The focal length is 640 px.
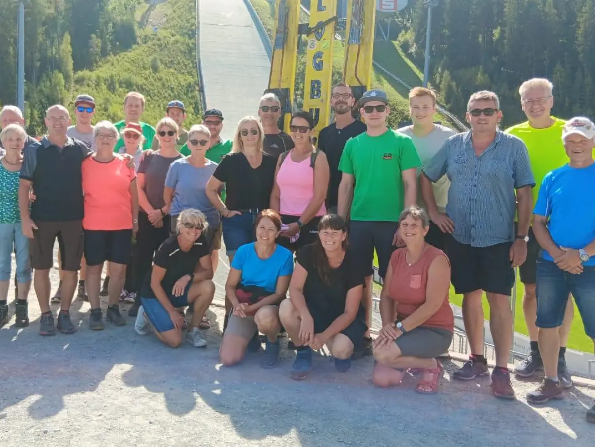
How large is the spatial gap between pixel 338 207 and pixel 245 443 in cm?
194

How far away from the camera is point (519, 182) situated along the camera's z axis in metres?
3.97

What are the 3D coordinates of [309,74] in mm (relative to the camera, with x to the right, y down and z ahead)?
(134, -1665, 7159)

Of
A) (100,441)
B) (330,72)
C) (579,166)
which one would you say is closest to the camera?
(100,441)

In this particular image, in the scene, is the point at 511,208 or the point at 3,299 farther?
the point at 3,299

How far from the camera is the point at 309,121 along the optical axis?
468cm

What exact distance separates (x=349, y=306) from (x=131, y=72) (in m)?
50.3

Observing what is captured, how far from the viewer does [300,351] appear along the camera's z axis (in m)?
4.22

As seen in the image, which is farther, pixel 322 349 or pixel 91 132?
pixel 91 132

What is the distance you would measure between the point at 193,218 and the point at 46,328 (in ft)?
4.64

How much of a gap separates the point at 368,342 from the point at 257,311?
86 cm

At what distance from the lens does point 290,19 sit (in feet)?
22.8

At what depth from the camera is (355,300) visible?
420 cm

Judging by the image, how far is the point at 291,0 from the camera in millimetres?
6968

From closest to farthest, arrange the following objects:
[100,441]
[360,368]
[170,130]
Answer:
[100,441], [360,368], [170,130]

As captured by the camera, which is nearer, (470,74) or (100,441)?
(100,441)

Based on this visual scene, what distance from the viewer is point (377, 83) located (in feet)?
192

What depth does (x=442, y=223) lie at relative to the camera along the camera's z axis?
418 centimetres

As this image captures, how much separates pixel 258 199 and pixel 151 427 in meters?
2.12

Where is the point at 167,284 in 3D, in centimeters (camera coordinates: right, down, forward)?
(-98, 46, 480)

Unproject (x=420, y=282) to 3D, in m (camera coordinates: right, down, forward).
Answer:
(0.76, 0.37, 4.01)

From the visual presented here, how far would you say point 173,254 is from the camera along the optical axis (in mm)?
4729

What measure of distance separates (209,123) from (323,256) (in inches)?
78.4
